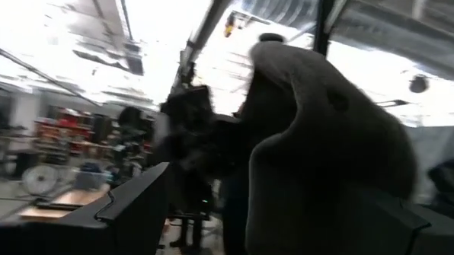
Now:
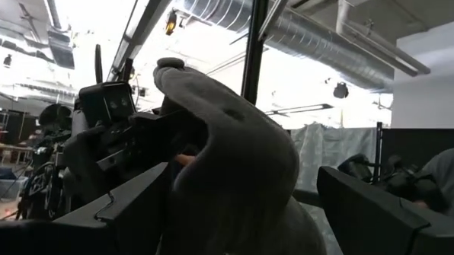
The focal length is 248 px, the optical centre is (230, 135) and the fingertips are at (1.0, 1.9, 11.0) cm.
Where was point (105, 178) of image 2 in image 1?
[185, 178]
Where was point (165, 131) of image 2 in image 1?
[244, 134]
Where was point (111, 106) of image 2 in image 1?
[193, 111]
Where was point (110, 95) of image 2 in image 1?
[192, 100]
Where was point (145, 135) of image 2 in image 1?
[225, 137]
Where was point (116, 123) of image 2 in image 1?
[196, 126]
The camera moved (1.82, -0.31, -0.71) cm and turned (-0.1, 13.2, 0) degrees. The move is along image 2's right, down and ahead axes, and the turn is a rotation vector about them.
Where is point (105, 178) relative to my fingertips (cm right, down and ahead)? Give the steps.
In image 1: (185, 178)
Lens distortion: small, but the point shifts too little to triangulate reliably
Depth by eye ≈ 20.2 cm
Right of the camera ≈ -10.3 cm
Down from the camera ≈ 3.6 cm
From the fingertips = (right, down, depth) - fingertips = (-10.3, 3.6, 20.2) - (1.0, 1.9, 11.0) = (-11.3, 1.7, 9.2) cm
Between the fingers? no
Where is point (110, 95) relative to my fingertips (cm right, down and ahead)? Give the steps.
In image 1: (192, 100)
Lens distortion: too large to triangulate
Depth by eye ≈ 27.4 cm
Right of the camera ≈ -13.5 cm
Down from the camera ≈ -4.4 cm
From the fingertips = (right, down, depth) - fingertips = (-13.5, -4.4, 27.4) - (1.0, 1.9, 11.0) = (-14.5, -6.3, 16.4) cm
Between the fingers? no
